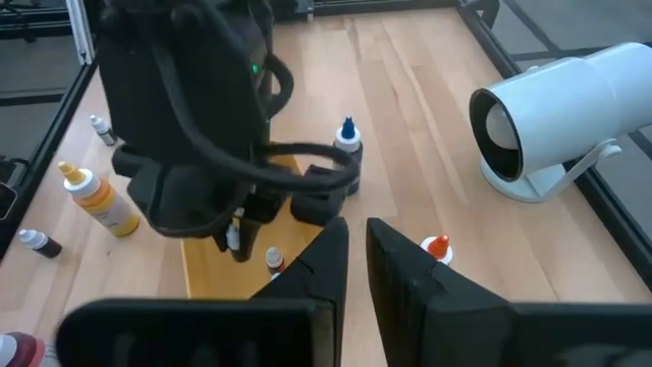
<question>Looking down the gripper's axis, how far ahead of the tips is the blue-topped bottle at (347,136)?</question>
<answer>Along the gripper's pointing direction, the blue-topped bottle at (347,136) lies ahead of the fingertips by 25.5 centimeters.</answer>
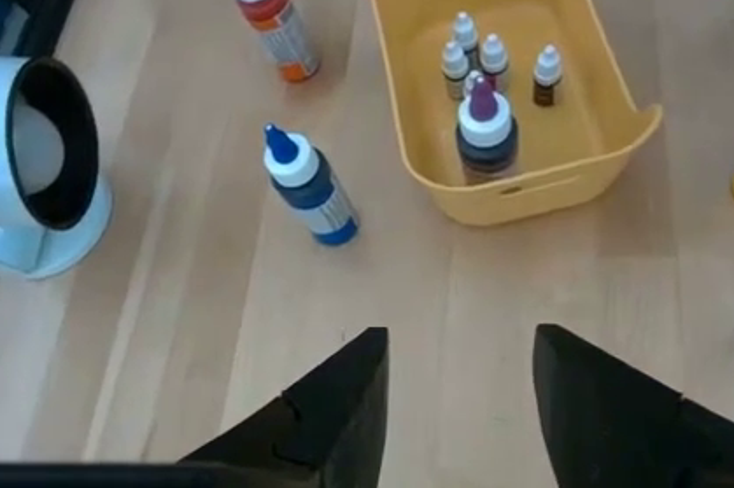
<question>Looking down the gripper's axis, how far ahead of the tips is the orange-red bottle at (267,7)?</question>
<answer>Along the gripper's pointing direction, the orange-red bottle at (267,7) lies ahead of the fingertips by 32.5 centimeters.</answer>
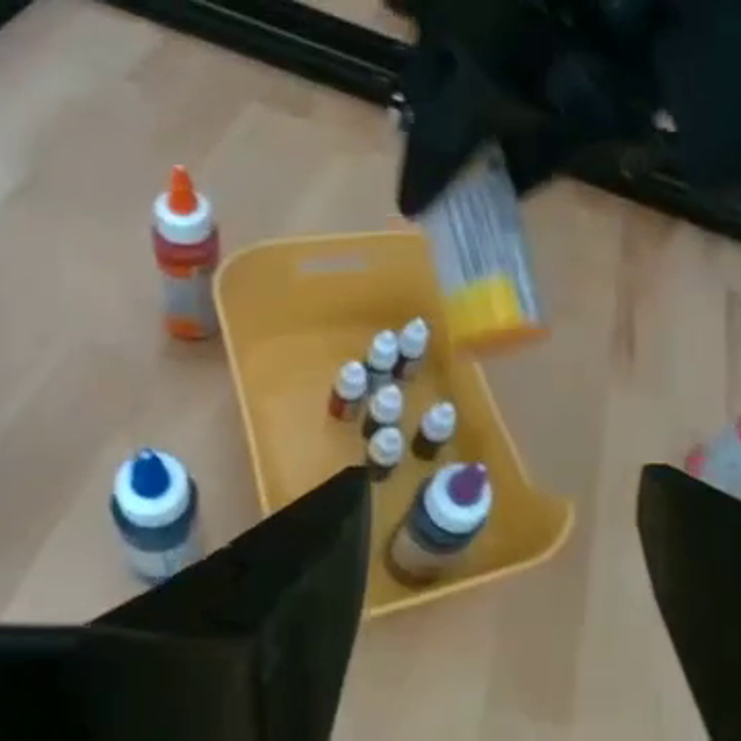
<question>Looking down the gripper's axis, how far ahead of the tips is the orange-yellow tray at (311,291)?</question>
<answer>Along the gripper's pointing direction, the orange-yellow tray at (311,291) lies ahead of the fingertips by 29.7 centimeters.</answer>
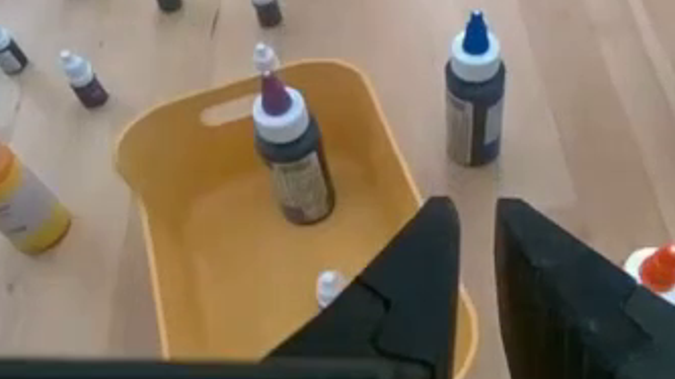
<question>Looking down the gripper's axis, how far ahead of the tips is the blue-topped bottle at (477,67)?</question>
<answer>Along the gripper's pointing direction, the blue-topped bottle at (477,67) lies ahead of the fingertips by 25.1 centimeters.</answer>
